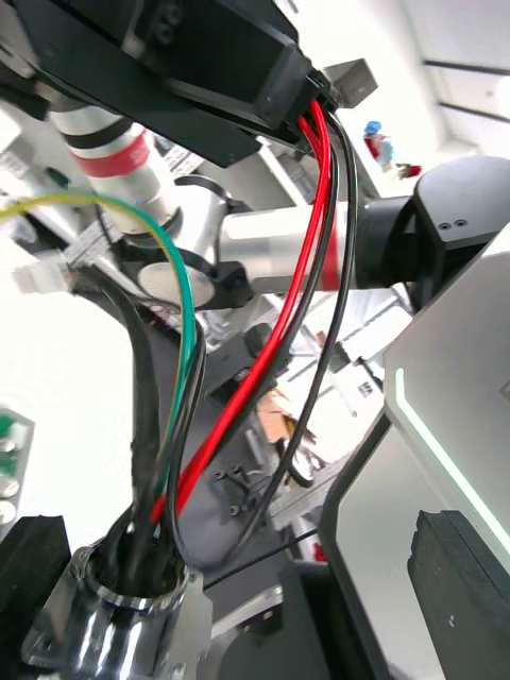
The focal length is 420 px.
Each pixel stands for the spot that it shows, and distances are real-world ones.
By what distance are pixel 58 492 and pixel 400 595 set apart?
19.05 inches

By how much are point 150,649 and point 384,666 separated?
208 mm

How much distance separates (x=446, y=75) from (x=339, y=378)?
2.397 meters

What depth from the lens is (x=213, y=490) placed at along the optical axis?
2.246m

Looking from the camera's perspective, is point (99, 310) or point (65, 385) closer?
point (65, 385)

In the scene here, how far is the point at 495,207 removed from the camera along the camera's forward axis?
1.126 feet

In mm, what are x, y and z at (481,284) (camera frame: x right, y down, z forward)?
(138, -32, 248)

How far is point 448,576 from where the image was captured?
0.280ft

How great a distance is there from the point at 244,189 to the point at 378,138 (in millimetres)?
983

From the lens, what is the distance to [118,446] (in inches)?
28.75

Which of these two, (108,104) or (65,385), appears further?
(65,385)

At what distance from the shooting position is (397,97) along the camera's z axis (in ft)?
10.337

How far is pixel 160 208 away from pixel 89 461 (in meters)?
0.418

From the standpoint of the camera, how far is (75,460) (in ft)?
2.055

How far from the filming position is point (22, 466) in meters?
0.365

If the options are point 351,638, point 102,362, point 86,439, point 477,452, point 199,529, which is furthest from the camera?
point 199,529

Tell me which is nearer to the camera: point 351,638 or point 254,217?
point 351,638

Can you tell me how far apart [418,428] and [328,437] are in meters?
2.769

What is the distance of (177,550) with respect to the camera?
9.8 cm

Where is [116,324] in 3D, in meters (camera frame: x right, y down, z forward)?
(-0.331, -0.034, 1.022)

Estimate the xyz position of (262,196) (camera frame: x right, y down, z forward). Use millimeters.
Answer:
(83, -1041, 3040)

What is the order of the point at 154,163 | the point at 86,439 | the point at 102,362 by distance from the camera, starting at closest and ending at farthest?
the point at 154,163
the point at 86,439
the point at 102,362

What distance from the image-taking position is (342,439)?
2883mm
